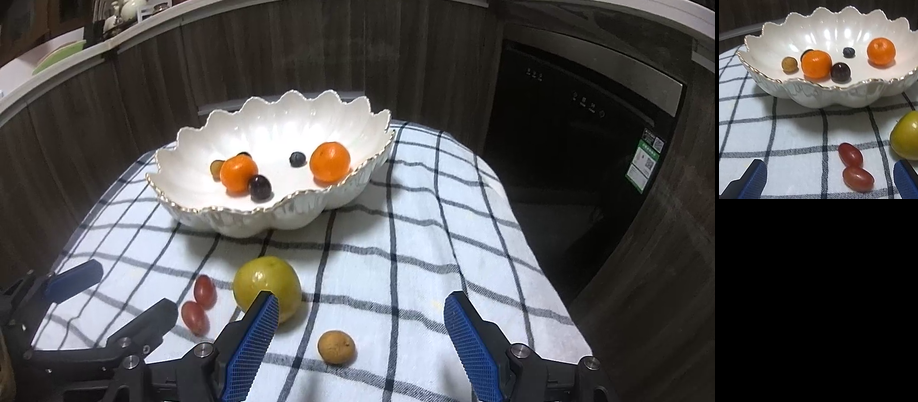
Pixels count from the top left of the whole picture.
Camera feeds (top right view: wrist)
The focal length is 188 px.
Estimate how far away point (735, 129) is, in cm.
21.3
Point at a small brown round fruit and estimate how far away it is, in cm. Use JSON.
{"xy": [789, 64], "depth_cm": 27.3}
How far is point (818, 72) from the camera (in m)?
0.252
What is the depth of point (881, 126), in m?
0.207
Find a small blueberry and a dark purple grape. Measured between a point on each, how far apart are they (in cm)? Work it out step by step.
Small blueberry: pixel (849, 52), depth ≈ 30.1 cm
Dark purple grape: pixel (840, 72), depth ≈ 24.9 cm
Gap in the image plane ≈ 4.9 cm
Depth gap = 30.1 - 24.9 = 5.2 cm
Straight-line distance = √(gap in the image plane² + depth gap²) = √(4.9² + 5.2²) = 7.1 cm
